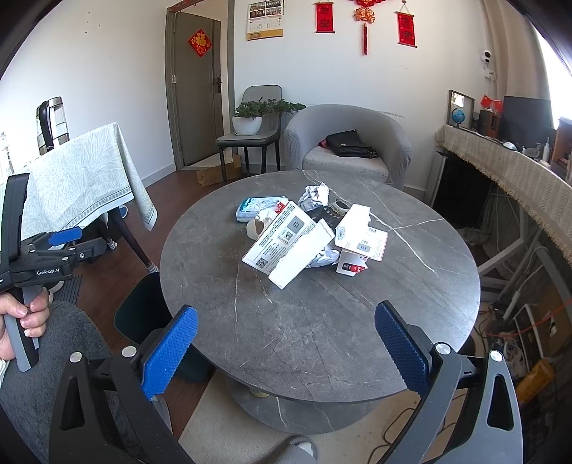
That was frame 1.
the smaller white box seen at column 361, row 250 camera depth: 21.7 cm
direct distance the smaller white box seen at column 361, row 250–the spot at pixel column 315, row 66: 169.6 cm
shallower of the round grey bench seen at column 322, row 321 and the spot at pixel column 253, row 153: the round grey bench seen at column 322, row 321
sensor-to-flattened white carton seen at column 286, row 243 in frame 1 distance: 21.2 cm
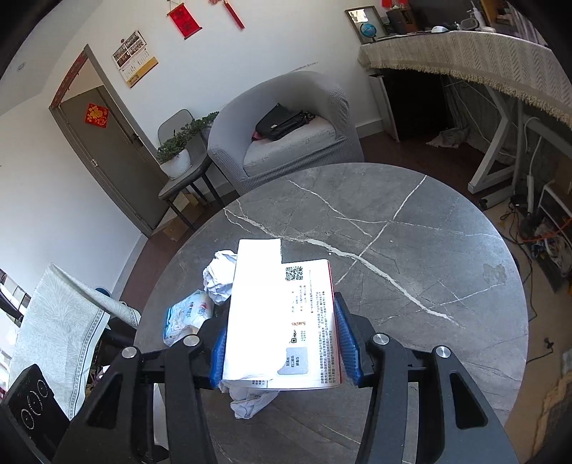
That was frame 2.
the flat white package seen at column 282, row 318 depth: 9.4 cm
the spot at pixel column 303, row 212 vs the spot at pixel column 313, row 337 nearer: the spot at pixel column 313, row 337
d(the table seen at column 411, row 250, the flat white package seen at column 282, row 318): 14.3 cm
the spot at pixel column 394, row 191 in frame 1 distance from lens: 43.5 cm
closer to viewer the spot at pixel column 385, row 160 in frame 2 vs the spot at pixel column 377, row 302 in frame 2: the spot at pixel column 377, row 302 in frame 2
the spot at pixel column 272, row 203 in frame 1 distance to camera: 32.0 cm
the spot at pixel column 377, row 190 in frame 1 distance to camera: 43.1 cm
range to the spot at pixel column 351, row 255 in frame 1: 22.5 cm
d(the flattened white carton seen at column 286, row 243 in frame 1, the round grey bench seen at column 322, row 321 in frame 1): 8.2 cm
